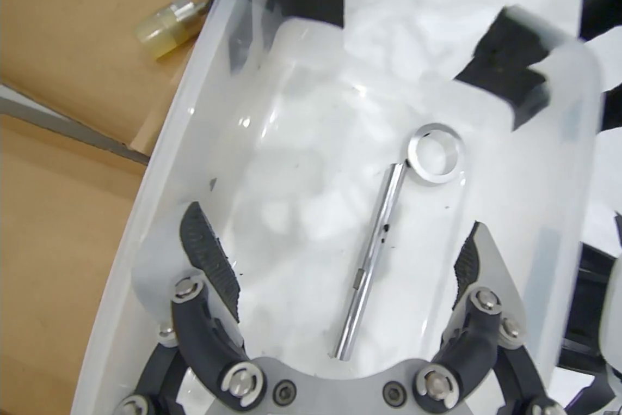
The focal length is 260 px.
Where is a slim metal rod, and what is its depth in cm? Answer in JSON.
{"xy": [370, 256], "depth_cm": 20.2}
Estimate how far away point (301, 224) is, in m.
0.196
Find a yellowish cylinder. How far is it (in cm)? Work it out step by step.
Location: (163, 28)
Edges: (142, 46), (207, 3)
Size in pixels = √((207 − 142)² + (46 − 3)²) = 78 px
Real size ≈ 5.5 cm
Depth = focal length × real size / size in pixels = 260 × 5.5 / 78 = 18.3 cm
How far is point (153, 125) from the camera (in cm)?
12.7
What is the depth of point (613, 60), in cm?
118.3
